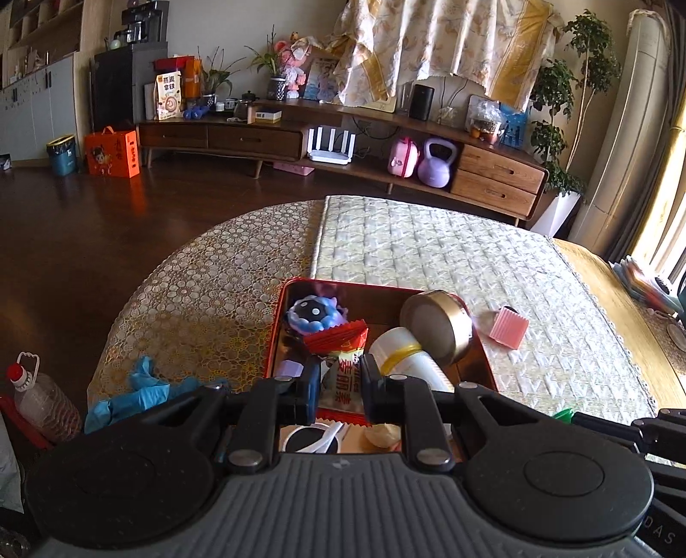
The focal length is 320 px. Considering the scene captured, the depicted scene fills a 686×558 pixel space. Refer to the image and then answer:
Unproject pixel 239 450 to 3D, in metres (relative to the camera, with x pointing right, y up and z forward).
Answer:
(-0.021, -0.035, 0.060)

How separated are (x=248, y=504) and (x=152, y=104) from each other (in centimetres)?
224.2

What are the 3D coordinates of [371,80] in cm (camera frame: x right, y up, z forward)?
(17.5, 112.9, 150.6)

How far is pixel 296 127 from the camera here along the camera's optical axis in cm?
157.9

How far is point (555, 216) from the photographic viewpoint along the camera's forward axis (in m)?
1.529

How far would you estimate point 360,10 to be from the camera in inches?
46.93

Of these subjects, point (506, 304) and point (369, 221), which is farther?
point (369, 221)

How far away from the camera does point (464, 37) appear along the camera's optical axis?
4.018ft

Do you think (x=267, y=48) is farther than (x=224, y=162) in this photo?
No

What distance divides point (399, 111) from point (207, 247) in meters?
1.640

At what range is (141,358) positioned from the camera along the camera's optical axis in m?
0.252

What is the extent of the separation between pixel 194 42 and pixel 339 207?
2.025 metres

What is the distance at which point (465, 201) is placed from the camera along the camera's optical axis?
161.5cm

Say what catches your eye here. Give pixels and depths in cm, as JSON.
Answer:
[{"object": "red-and-white snack packet", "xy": [343, 369], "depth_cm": 14.0}, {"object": "red tin", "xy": [295, 286], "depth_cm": 29.9}]

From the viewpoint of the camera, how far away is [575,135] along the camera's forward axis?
4.330 ft

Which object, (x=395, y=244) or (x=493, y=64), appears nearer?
(x=395, y=244)

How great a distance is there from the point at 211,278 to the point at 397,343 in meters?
0.245

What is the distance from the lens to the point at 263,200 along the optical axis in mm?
1594
